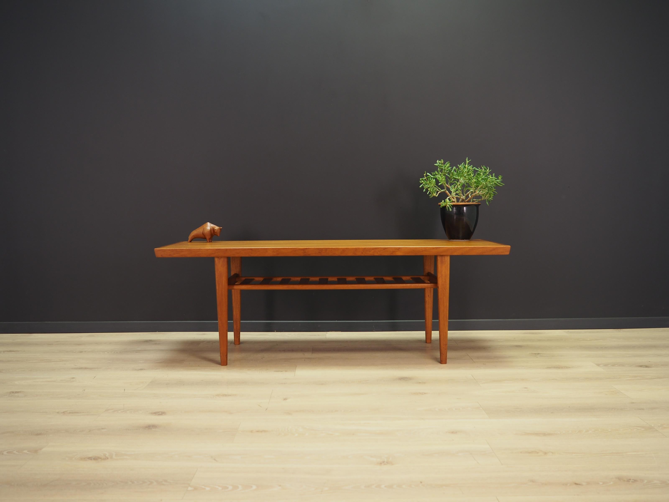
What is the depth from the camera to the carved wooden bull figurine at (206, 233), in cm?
268.8
